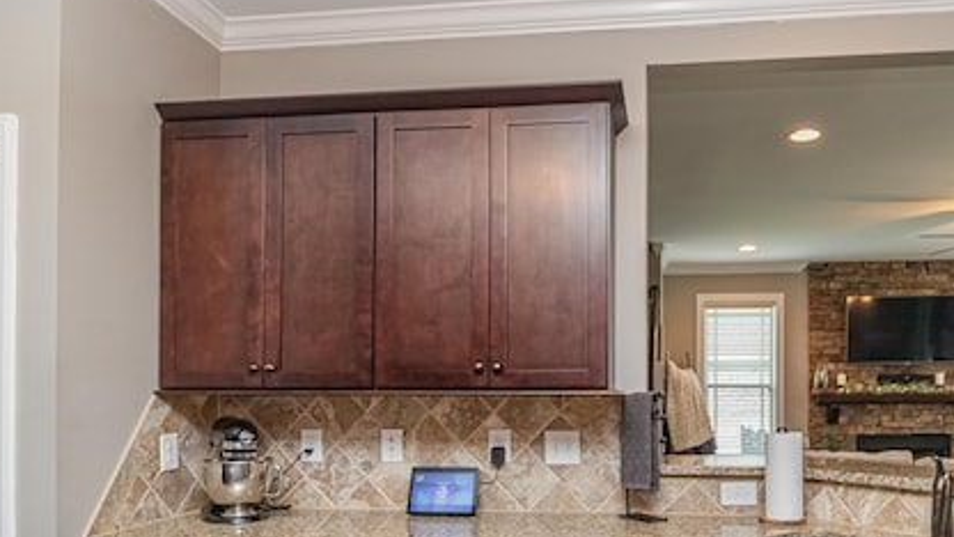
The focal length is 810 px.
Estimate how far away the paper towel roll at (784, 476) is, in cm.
267.4
